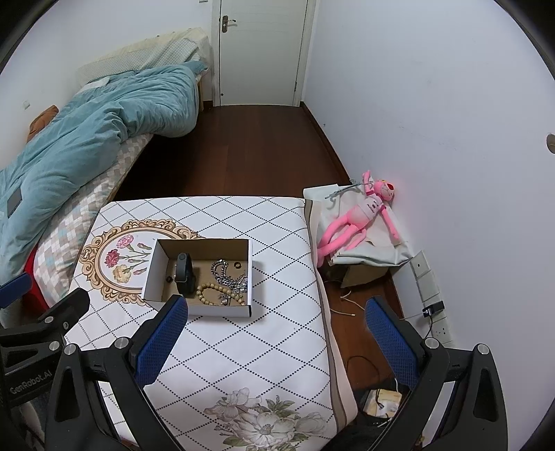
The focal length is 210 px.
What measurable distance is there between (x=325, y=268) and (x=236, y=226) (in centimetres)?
41.5

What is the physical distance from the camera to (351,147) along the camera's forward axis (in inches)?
43.29

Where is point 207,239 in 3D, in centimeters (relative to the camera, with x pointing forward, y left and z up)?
(35.4, 11.8, -0.6)

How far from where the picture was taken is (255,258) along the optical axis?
0.419 meters

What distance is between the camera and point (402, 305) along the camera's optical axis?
73.0 cm

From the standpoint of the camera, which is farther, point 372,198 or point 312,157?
point 312,157

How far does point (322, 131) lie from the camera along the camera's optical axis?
153.4cm

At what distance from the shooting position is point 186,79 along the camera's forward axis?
1.085 meters

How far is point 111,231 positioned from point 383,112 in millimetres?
1070

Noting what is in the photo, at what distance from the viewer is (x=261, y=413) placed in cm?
25.2

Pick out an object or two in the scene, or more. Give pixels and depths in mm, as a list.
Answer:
- floor [348, 338]: 737 mm

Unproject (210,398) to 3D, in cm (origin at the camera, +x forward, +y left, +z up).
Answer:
(25.9, 10.5, -26.0)

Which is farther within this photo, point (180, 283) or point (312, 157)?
point (312, 157)

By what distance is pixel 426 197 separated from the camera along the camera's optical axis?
23.25 inches

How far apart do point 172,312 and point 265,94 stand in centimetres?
231.6

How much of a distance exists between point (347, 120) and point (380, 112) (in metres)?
0.373

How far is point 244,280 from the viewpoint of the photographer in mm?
388

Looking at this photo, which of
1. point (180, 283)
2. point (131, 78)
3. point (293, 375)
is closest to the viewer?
point (293, 375)
